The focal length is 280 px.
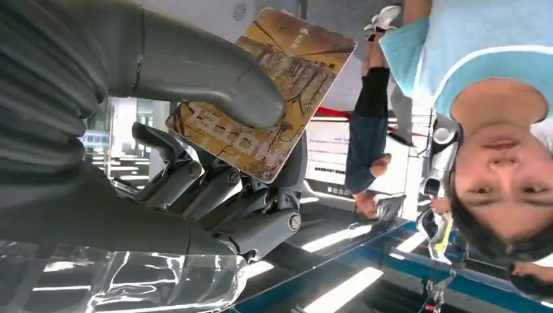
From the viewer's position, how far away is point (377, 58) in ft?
7.376

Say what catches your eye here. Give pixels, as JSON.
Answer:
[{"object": "card", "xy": [301, 85]}]

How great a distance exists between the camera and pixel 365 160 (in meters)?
2.203

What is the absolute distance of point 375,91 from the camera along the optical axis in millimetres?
2157
